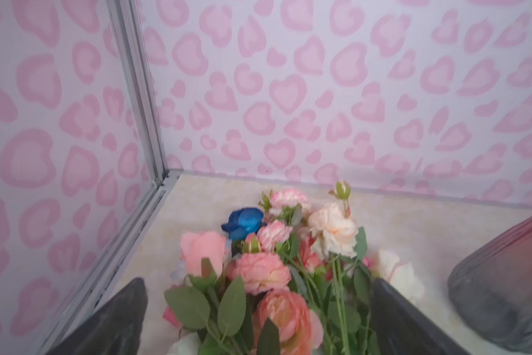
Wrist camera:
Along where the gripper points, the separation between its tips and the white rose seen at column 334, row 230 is 179 mm.
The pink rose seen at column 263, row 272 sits 261 mm from the camera.
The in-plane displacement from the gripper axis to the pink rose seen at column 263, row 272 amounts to 10 mm to the right and 135 mm down.
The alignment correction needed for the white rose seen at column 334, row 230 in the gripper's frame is 110 mm to the right and 135 mm down.
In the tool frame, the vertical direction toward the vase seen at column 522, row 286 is down.
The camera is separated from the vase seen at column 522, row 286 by 256 mm.
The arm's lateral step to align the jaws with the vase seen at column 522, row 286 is 298 mm to the right.
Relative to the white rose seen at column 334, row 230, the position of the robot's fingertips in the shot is lower.
